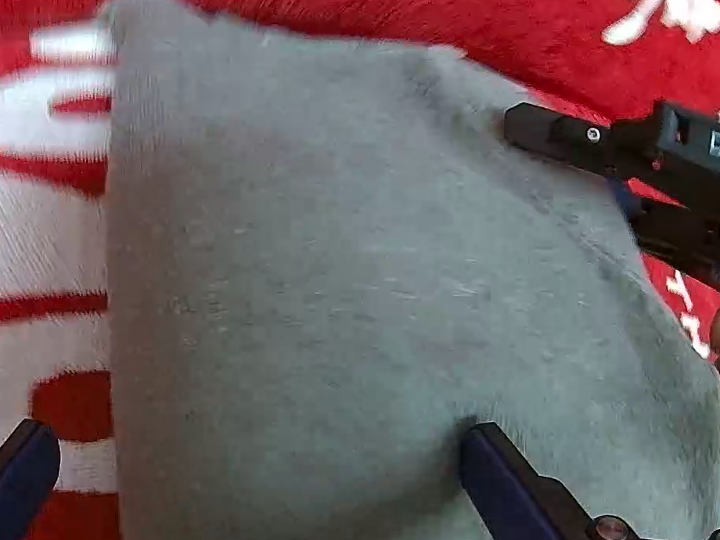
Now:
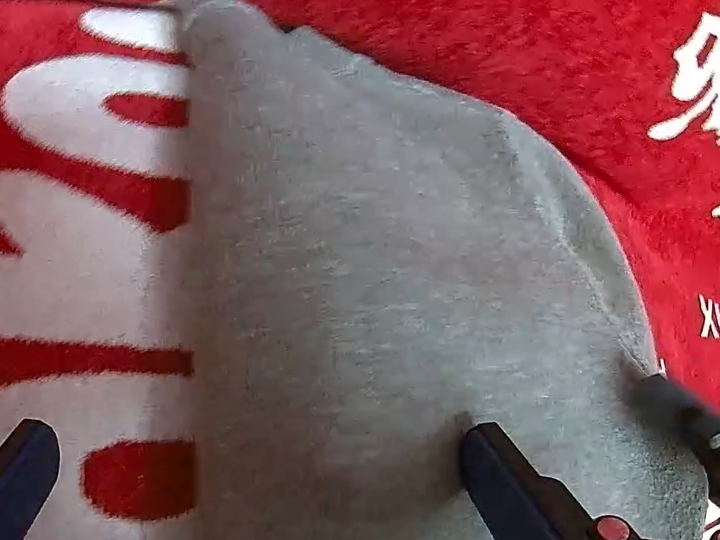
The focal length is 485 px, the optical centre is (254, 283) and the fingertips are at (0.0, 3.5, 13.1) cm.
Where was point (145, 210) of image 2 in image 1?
[83, 184]
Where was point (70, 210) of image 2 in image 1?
[21, 194]
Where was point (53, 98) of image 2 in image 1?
[5, 109]
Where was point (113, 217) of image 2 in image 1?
[57, 193]
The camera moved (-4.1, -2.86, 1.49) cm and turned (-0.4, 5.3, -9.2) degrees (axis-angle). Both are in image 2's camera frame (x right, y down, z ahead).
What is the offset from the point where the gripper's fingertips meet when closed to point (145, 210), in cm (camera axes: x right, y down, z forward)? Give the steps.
Same point in image 1: (83, 184)
Lens distortion: too large to triangulate
Depth by eye ≈ 15.2 cm
Right of the camera = (x - centre x) × depth / focal length = (145 - 254) × 15.2 / 485 = -3.4 cm
Down from the camera = (y - centre y) × depth / focal length = (210 - 283) × 15.2 / 485 = -2.3 cm
Offset = (right, down, depth) - fingertips = (-3.4, -2.3, 15.2) - (0.0, 3.5, 13.1) = (-3.4, -5.8, 2.1) cm
Would closing now pinch that exact spot? no
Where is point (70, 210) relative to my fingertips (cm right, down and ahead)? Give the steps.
Same point in image 1: (21, 194)
Lens distortion: too large to triangulate
Depth by eye ≈ 14.2 cm
Right of the camera ≈ -5.7 cm
Down from the camera ≈ -2.3 cm
Offset = (right, down, depth) - fingertips = (-5.7, -2.3, 14.2) - (0.0, 3.5, 13.1) = (-5.7, -5.8, 1.1) cm
Would closing now pinch that exact spot? no
